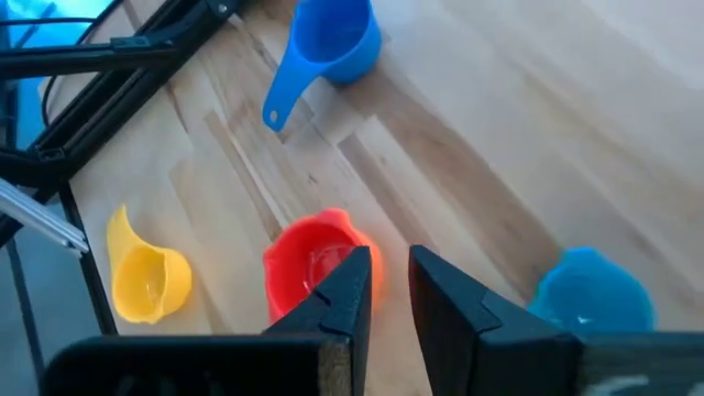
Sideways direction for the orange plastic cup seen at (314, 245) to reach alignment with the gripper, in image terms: right.
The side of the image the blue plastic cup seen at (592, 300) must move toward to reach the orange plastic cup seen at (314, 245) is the left.
